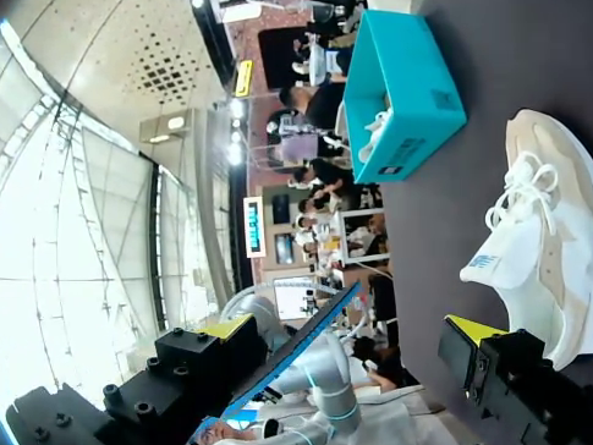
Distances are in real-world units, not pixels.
straight-line distance the spot at pixel [137, 263] to the spot at pixel [417, 344]: 612cm
line length the spot at pixel [207, 82] to the spot at pixel [201, 362]: 712cm
the spot at pixel [492, 264] range from camera: 15cm
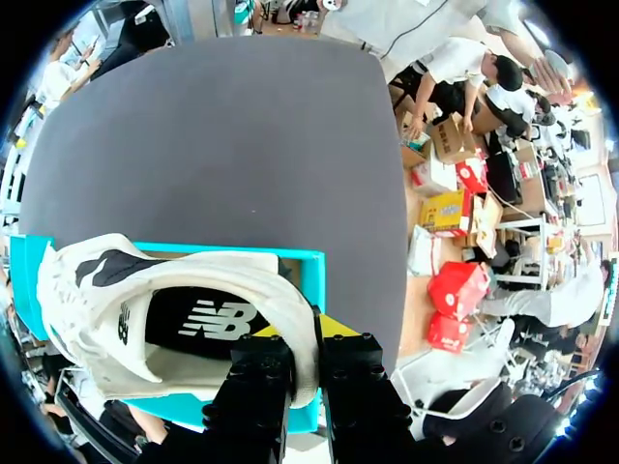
straight-line distance the spot at pixel [187, 230] to the spot at pixel [365, 101]: 51cm
line length the spot at pixel [164, 95] to the spot at pixel [314, 269]: 55cm
the spot at pixel [268, 200] range from camera: 37cm
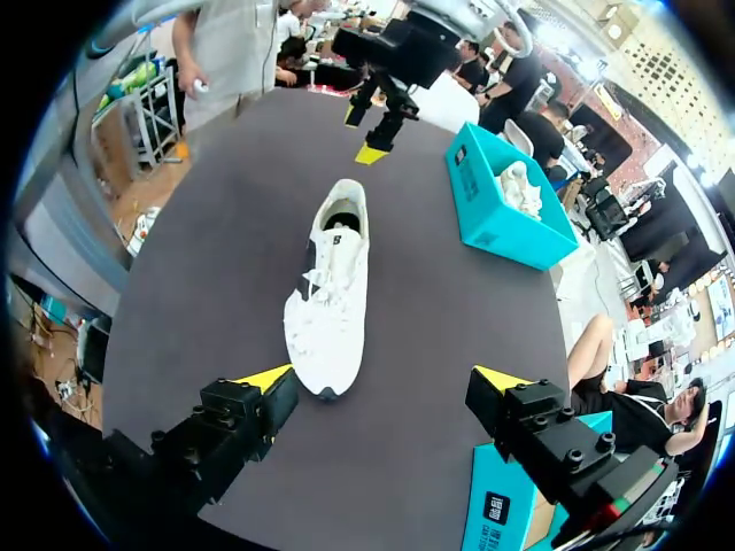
straight-line distance the spot at pixel [378, 333] to the spot at pixel [238, 273]: 24cm
line length the spot at pixel [410, 215] to the spot at pixel [308, 165]: 25cm
the spot at pixel [374, 351] range from camera: 35cm
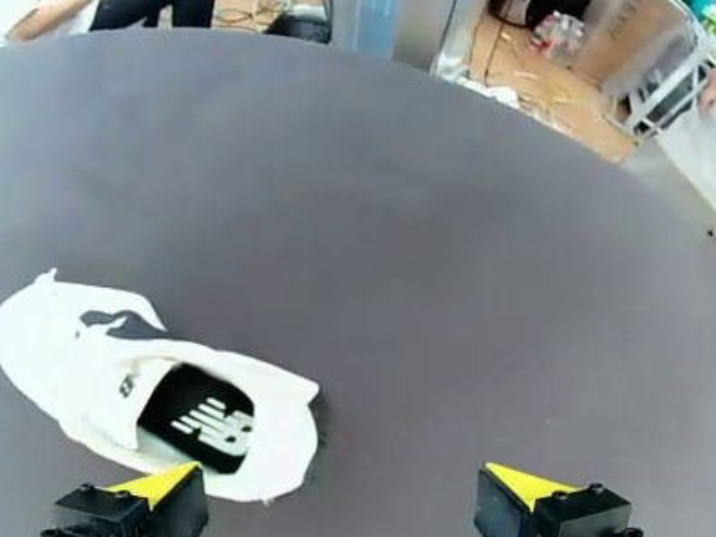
straight-line distance the spot at pixel [156, 340] to the spot at pixel [357, 369]: 14cm
line length the spot at pixel [282, 49] to the spot at pixel [360, 376]: 35cm
the spot at pixel [480, 158] range from camera: 35cm
